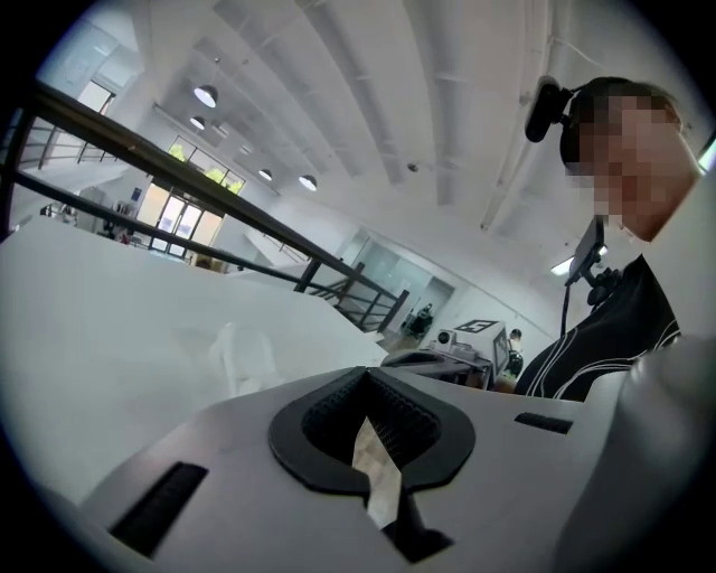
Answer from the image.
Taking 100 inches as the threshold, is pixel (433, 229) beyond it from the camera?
yes
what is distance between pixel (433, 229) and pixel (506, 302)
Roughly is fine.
approx. 259 centimeters
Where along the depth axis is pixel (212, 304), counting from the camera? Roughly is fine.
approx. 34 centimeters
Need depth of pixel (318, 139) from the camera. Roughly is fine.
approx. 395 centimeters
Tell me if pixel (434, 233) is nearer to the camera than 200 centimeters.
no
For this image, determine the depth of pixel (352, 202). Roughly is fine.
approx. 532 centimeters
